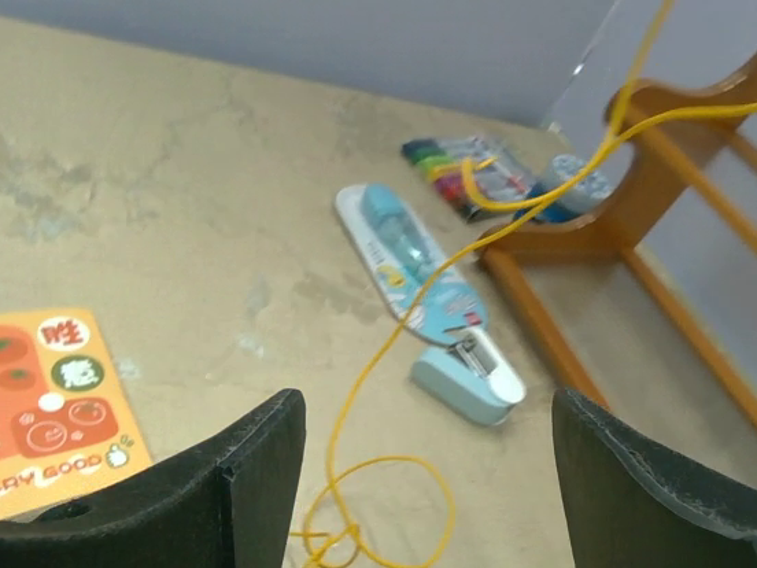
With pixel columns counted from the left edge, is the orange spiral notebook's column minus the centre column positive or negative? negative
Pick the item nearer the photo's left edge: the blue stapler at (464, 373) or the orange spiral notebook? the orange spiral notebook
